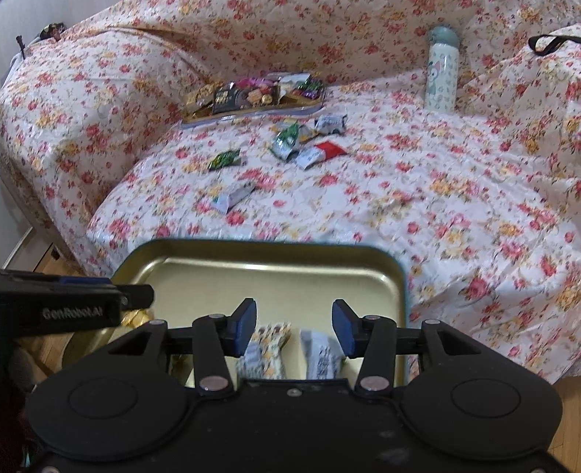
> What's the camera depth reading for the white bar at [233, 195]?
Depth: 13.0in.
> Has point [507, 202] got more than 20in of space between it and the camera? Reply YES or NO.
NO.
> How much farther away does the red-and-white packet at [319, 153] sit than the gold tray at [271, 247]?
About 3.8in.
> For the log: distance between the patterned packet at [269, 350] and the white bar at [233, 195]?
Best guess: 7.8in.
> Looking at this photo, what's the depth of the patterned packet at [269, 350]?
It's roughly 7.6in from the lens.
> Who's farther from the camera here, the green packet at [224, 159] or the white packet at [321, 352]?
It would be the green packet.
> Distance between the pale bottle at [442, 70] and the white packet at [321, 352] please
Close to 20.7in.
